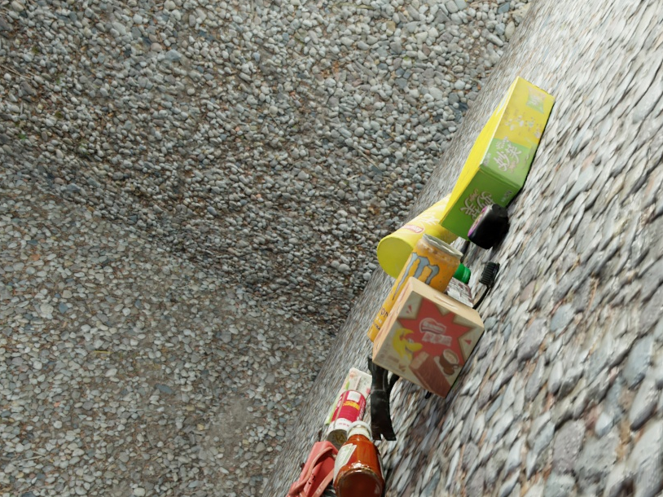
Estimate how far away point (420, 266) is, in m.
0.878
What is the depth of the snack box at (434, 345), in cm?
84.7
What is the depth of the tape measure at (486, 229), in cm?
98.9
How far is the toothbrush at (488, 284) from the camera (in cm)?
90.0
